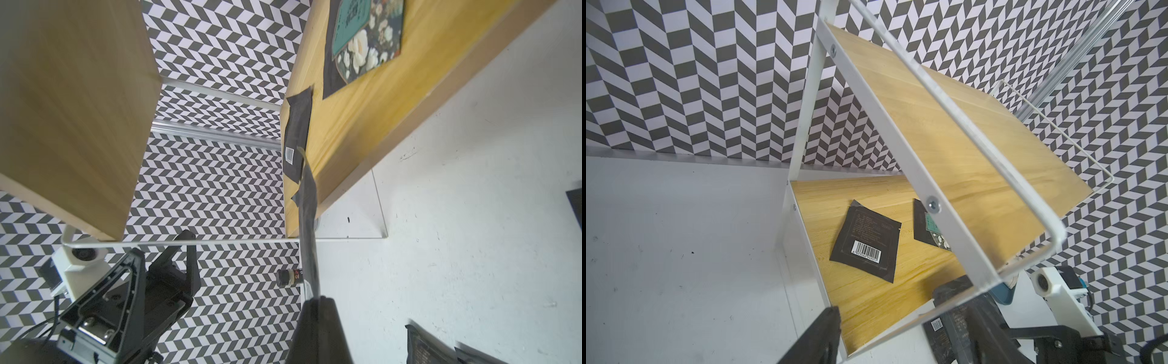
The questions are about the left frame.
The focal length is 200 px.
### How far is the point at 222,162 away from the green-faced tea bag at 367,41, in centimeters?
It's about 70.1 centimetres.

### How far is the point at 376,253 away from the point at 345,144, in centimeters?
It's about 25.9 centimetres.

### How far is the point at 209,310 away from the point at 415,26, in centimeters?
It's about 73.2 centimetres.

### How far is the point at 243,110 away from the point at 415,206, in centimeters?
It's about 59.3 centimetres.

